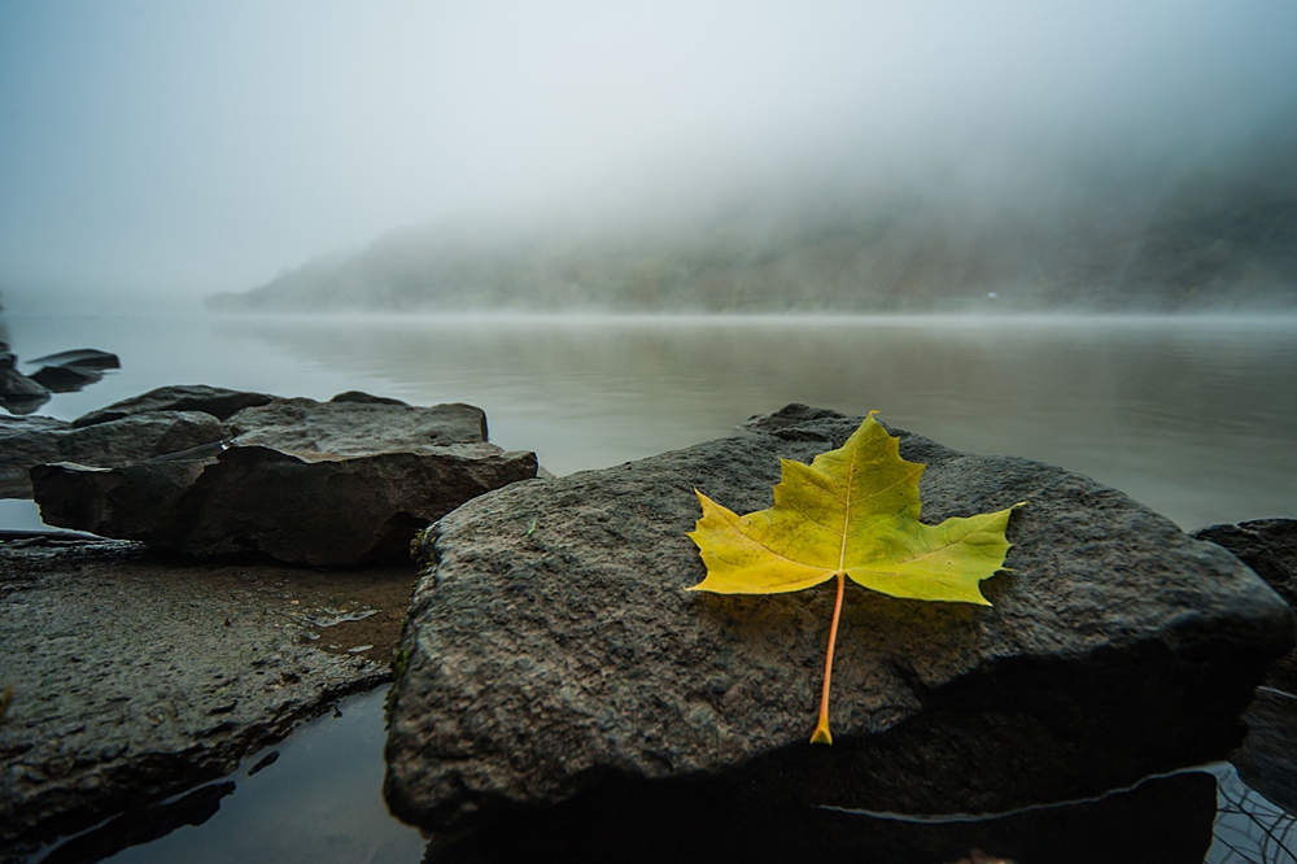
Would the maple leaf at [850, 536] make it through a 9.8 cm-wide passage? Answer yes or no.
No.
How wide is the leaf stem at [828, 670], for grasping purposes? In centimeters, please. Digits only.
0.3
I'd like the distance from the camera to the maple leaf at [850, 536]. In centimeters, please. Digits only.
40.0
